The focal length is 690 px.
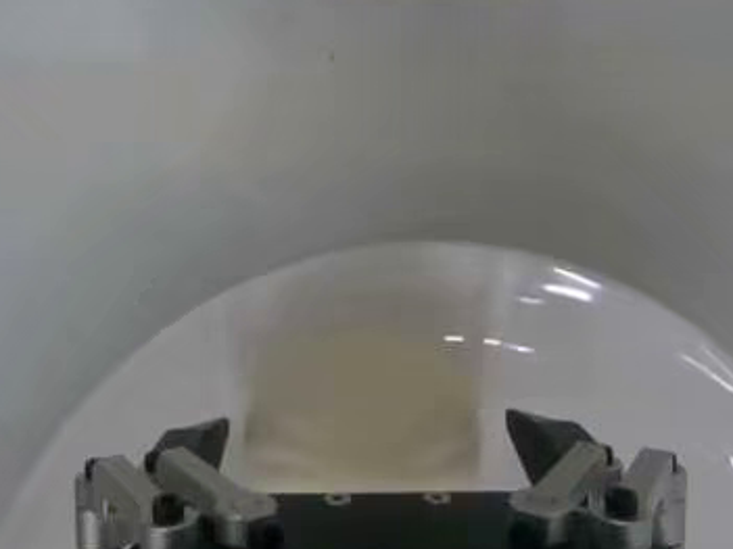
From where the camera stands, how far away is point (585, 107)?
0.267 metres

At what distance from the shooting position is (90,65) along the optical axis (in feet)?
0.822

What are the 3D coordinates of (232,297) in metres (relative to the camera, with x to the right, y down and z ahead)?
(-0.044, 0.008, 0.227)

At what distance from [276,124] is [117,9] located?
73 mm

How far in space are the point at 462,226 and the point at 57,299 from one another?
152 millimetres

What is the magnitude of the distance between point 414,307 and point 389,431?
0.045m

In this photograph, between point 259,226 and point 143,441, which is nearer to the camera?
point 143,441

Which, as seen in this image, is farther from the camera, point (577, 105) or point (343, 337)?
point (577, 105)

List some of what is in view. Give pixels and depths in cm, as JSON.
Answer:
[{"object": "baozi", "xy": [356, 393], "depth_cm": 24.1}]

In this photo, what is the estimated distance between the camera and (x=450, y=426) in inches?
9.76

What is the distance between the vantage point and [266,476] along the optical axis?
24.4cm

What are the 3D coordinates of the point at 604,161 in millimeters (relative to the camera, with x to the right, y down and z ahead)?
(91, -43, 267)

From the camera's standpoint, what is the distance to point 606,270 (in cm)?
26.4

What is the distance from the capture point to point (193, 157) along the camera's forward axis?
25.3 cm

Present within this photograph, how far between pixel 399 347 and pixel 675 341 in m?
0.097

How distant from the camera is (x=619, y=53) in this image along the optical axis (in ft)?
0.881

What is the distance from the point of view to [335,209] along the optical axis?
256mm
